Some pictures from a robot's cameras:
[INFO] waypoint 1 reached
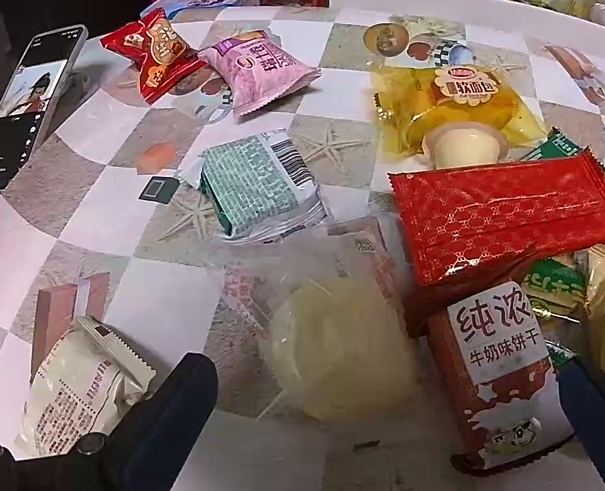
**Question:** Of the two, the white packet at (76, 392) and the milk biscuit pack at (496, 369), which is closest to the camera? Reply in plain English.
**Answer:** the milk biscuit pack

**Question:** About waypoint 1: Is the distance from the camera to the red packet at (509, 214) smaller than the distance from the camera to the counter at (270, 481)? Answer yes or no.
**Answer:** No.

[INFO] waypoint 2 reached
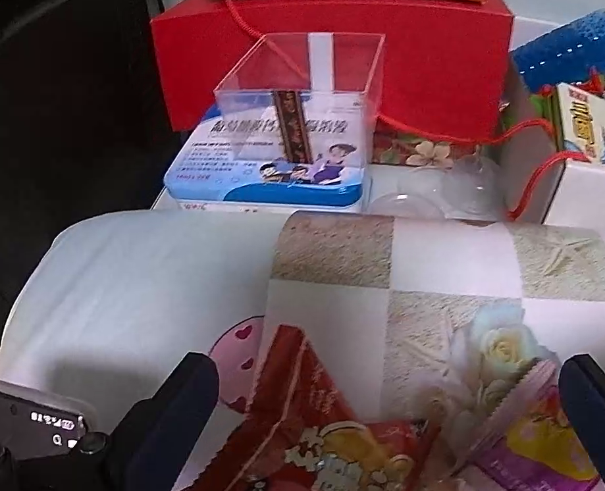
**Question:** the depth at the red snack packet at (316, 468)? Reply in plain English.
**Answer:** It's about 103 mm away.

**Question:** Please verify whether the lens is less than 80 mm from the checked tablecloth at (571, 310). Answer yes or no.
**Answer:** No.

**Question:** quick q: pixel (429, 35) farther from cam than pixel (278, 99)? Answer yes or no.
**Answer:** Yes.

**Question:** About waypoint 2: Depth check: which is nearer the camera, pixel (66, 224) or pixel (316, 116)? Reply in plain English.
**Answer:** Closer: pixel (316, 116)

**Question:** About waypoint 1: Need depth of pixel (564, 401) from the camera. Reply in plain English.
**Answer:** Close to 88 mm.

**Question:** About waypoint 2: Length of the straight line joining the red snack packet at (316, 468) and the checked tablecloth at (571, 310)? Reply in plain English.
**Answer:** Estimated: 139 mm.

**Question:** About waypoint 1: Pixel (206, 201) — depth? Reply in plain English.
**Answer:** Depth: 230 mm.

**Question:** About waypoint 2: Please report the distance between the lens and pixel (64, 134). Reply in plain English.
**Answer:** 267 mm.

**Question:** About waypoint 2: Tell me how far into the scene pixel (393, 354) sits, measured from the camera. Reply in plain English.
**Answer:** Pixel (393, 354) sits about 165 mm away.

